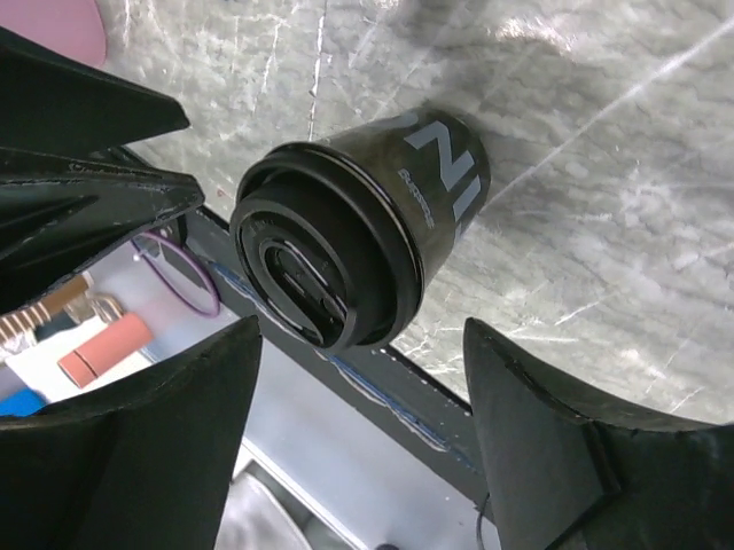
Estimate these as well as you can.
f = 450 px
Work out how long the takeout coffee is. I need it in cm.
about 11.4 cm
Across, is the takeout coffee bigger than 4 cm? True or false?
true
